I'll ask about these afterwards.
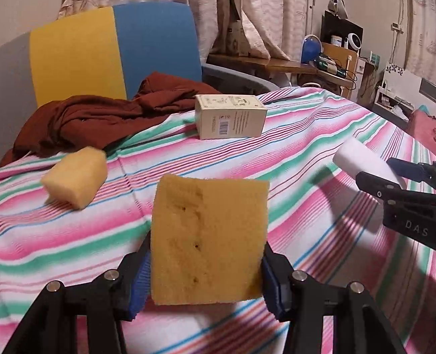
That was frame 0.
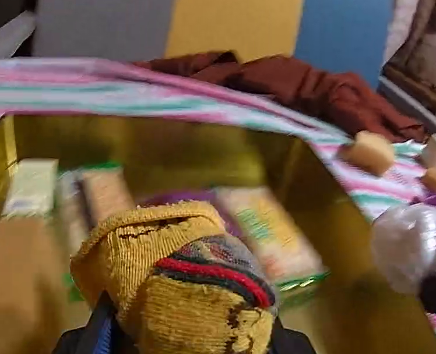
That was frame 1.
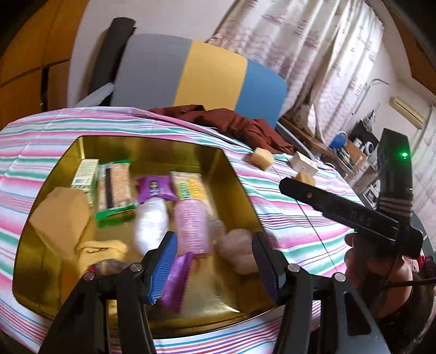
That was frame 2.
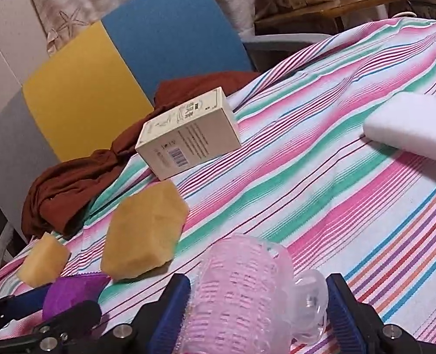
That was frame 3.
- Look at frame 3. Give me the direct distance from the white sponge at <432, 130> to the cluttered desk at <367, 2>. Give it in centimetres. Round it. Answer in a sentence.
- distance from the white sponge at <432, 130> to the cluttered desk at <367, 2> is roughly 89 cm
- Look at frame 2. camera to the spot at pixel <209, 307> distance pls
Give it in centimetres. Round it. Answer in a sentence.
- In camera coordinates, the spot at pixel <209, 307> has a depth of 16 cm.
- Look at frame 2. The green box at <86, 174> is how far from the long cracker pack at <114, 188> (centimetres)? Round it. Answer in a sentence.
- The actual distance between the long cracker pack at <114, 188> and the green box at <86, 174> is close to 5 cm.
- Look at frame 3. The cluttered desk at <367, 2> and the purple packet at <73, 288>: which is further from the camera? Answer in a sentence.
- Of the cluttered desk at <367, 2> and the purple packet at <73, 288>, the camera is farther from the cluttered desk.
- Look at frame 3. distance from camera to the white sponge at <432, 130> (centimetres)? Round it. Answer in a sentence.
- Measured from the camera, the white sponge at <432, 130> is 13 cm away.
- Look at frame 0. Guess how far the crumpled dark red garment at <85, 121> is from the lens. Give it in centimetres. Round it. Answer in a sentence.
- The estimated depth of the crumpled dark red garment at <85, 121> from the camera is 24 cm.
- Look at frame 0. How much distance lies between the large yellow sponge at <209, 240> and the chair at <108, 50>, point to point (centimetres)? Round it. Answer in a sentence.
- The estimated distance from the chair at <108, 50> to the large yellow sponge at <209, 240> is 86 cm.
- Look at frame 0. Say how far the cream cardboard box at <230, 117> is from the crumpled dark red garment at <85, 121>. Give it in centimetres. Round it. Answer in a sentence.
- distance from the cream cardboard box at <230, 117> to the crumpled dark red garment at <85, 121> is roughly 21 cm
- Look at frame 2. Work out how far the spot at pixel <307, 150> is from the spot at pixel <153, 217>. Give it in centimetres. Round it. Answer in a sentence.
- The distance of the spot at pixel <307, 150> from the spot at pixel <153, 217> is about 103 cm.
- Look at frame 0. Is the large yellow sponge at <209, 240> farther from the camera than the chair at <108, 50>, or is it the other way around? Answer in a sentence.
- Measured from the camera, the farther of the large yellow sponge at <209, 240> and the chair at <108, 50> is the chair.
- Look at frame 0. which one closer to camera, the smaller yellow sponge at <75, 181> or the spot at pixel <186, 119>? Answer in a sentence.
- Of the smaller yellow sponge at <75, 181> and the spot at pixel <186, 119>, the one in front from the camera's view is the smaller yellow sponge at <75, 181>.
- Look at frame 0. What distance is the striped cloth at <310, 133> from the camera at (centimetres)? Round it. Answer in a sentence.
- The z-distance from the camera to the striped cloth at <310, 133> is 33 cm.
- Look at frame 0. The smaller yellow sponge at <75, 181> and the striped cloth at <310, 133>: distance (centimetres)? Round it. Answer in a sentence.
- The real-world distance between the smaller yellow sponge at <75, 181> and the striped cloth at <310, 133> is approximately 35 cm.
